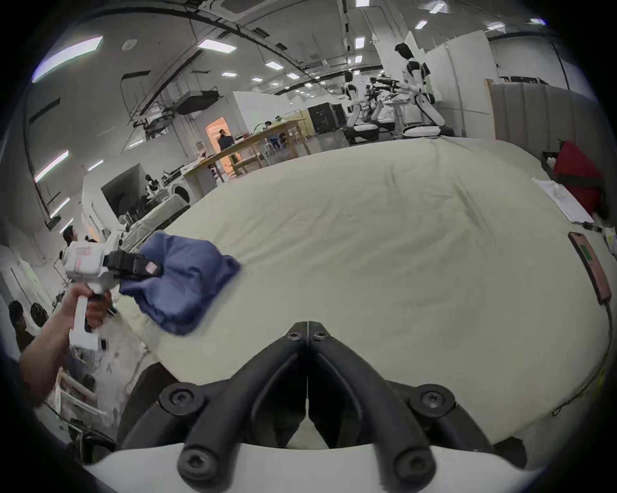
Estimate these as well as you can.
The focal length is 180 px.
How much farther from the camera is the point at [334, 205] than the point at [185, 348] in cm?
18.7 cm.

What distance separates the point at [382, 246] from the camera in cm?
24.5 cm.

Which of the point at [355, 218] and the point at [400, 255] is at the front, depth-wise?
The point at [400, 255].

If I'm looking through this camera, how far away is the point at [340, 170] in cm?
58.1 cm.

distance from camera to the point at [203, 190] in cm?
244.8 cm.

